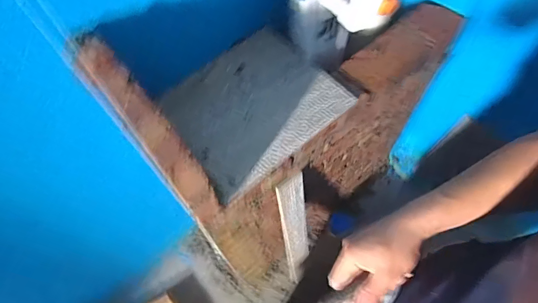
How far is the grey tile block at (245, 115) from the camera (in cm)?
77.0
